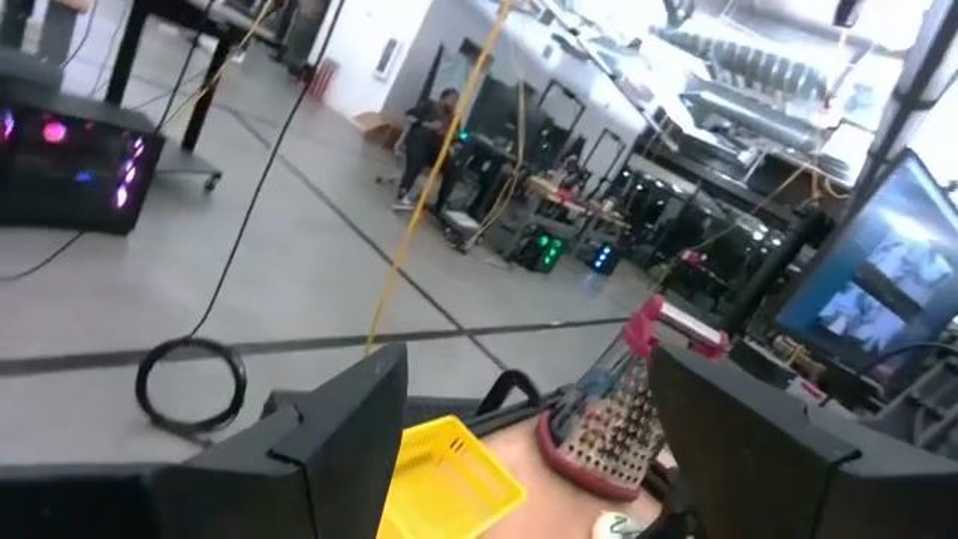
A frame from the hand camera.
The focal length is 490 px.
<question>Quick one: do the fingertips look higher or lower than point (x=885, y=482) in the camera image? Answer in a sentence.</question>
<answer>In the camera image, the fingertips appear higher than point (x=885, y=482).</answer>
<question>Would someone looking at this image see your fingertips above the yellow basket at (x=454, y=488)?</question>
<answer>Yes.</answer>
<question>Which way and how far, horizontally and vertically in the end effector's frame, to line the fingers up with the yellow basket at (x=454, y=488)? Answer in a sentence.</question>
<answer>It's 40 millimeters to the left and 314 millimeters down in the gripper's frame.</answer>
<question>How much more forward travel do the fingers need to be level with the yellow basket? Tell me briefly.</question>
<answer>288 millimeters.</answer>
